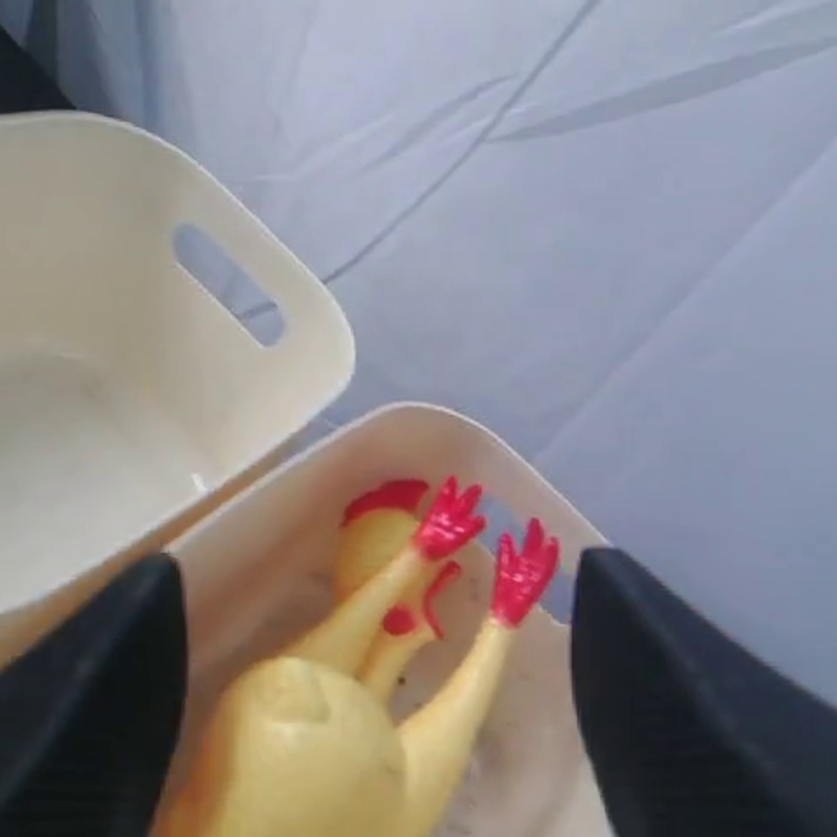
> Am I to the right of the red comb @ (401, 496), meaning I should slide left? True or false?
false
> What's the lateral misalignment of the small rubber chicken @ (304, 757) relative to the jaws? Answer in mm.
23 millimeters to the left
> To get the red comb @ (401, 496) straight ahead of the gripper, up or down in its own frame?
down
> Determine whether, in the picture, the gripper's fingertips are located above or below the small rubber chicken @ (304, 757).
above
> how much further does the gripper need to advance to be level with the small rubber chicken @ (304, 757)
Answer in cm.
12.2 centimeters
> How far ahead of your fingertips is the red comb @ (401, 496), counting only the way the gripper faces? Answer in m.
0.270 meters
